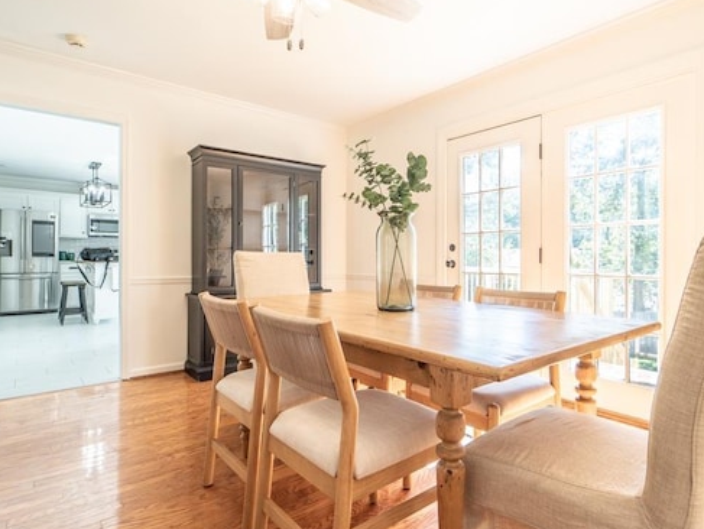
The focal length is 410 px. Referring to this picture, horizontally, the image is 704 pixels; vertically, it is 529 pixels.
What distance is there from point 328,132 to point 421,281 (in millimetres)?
1978

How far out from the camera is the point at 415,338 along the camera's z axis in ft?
3.62

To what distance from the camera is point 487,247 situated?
3.16 meters

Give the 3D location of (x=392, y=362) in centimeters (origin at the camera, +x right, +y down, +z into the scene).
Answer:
(12, 27, 113)

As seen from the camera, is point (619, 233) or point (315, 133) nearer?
point (619, 233)

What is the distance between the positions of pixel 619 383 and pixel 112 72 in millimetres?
4217

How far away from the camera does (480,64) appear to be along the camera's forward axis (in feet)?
9.67

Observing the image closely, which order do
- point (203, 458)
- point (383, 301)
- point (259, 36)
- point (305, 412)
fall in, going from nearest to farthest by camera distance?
point (305, 412)
point (383, 301)
point (203, 458)
point (259, 36)

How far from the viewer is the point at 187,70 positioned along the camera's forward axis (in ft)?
10.7

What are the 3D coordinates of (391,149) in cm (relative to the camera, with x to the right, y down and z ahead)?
(40, -114, 406)

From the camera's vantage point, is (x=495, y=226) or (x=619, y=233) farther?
(x=495, y=226)

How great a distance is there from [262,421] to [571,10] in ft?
8.73

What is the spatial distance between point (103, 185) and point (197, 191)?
16.1 feet

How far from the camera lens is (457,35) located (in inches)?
101

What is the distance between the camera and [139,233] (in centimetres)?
351

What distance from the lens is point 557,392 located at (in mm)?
1690

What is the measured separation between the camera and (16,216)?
24.7ft

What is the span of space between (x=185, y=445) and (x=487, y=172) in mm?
2727

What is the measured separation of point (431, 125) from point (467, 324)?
8.94 ft

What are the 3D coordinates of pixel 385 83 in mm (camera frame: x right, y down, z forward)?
(288, -1497, 3372)

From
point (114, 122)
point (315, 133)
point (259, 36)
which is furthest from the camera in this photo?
point (315, 133)

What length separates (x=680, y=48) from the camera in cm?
212

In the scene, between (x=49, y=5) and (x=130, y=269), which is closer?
(x=49, y=5)
